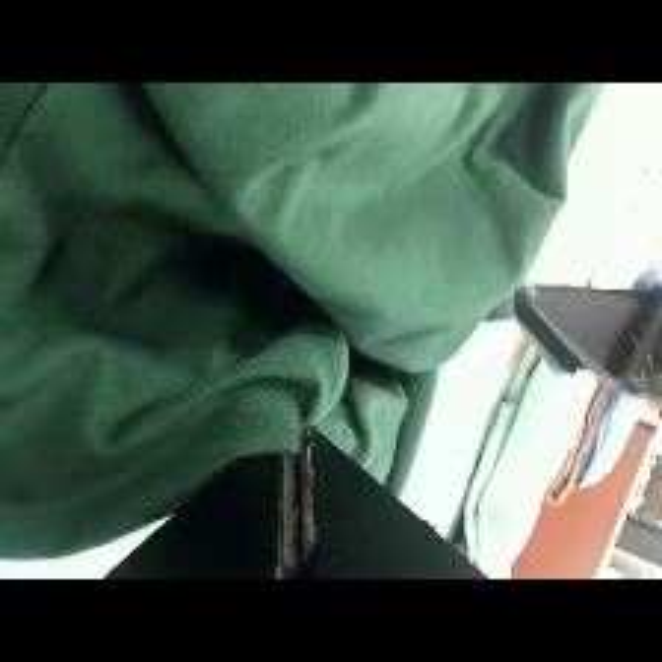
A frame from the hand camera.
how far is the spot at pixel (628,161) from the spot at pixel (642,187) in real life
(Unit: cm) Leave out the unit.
10.2
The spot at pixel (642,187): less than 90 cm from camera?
yes
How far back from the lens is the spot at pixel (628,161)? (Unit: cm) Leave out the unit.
58.3
